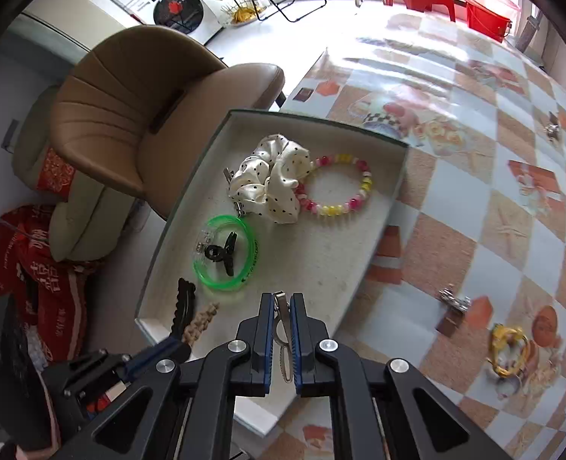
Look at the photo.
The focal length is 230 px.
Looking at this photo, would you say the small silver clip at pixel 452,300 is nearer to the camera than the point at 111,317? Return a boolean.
true
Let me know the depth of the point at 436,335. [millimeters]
Looks like 155 millimeters.
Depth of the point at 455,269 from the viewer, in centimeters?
About 16.2 centimeters.
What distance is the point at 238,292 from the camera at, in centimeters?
About 22.6 centimeters.
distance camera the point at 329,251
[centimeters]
About 20.5 centimeters.
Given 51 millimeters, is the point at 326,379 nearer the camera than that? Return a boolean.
false
